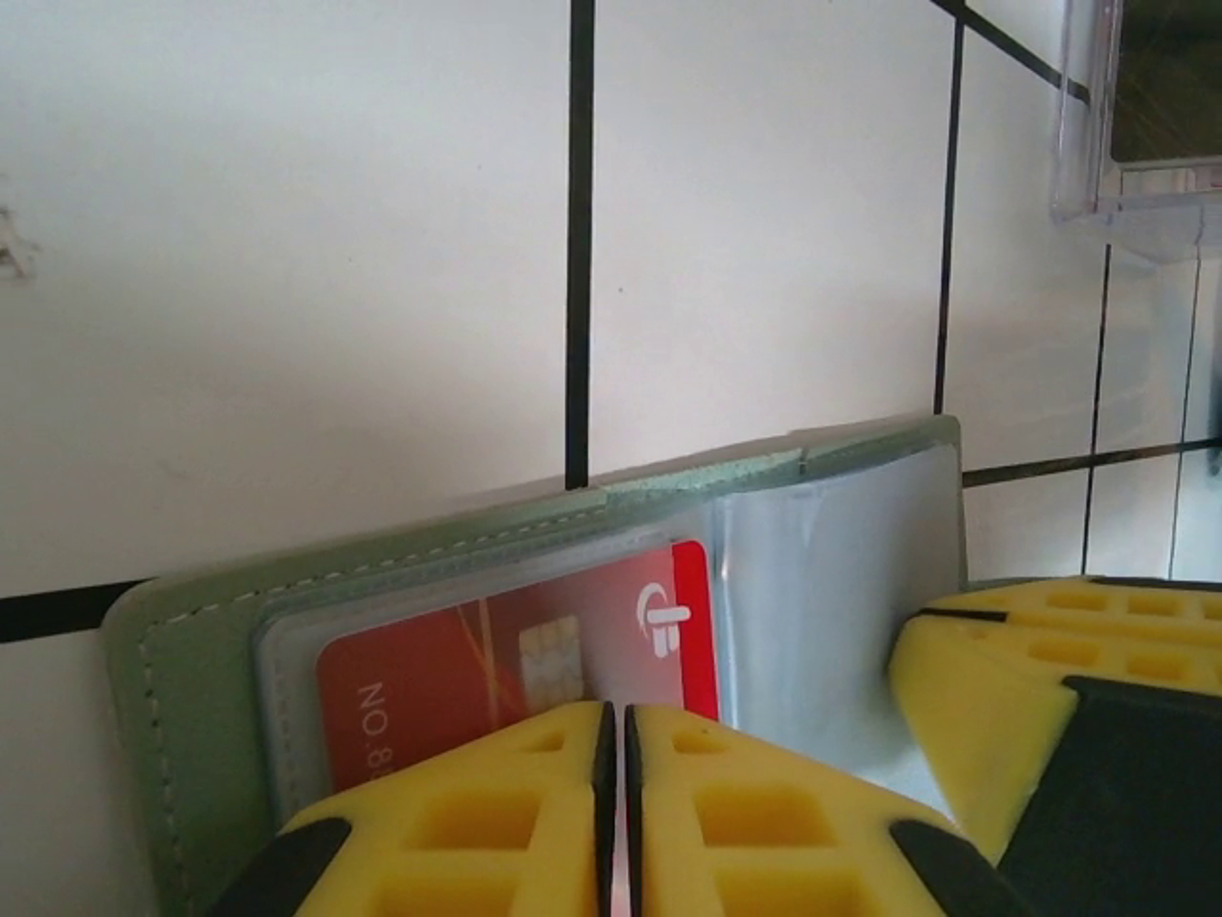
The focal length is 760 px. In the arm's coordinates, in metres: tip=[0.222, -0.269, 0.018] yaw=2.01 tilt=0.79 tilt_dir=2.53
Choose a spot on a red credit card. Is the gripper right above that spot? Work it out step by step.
Red credit card: at (617, 631)
Spot straight below the gripper: (554, 704)
Error right in the image ≈ 0.003 m
Error up in the image ≈ 0.012 m
Image right, in the arm's axes = (cos(yaw), sin(yaw)) = (cos(2.01), sin(2.01)) = (-0.425, 0.905)
Image up, in the arm's axes = (-sin(yaw), cos(yaw)) = (-0.905, -0.425)
Move = error right * image right + error up * image up = 0.003 * (-0.425, 0.905) + 0.012 * (-0.905, -0.425) = (-0.012, -0.002) m
New position = tip + move = (0.222, -0.269) + (-0.012, -0.002) = (0.210, -0.271) m
Distance to move = sqrt((-0.012)^2 + (-0.002)^2) = 0.012 m
Lined up (within 0.02 m)? 0.012 < 0.02, so yes
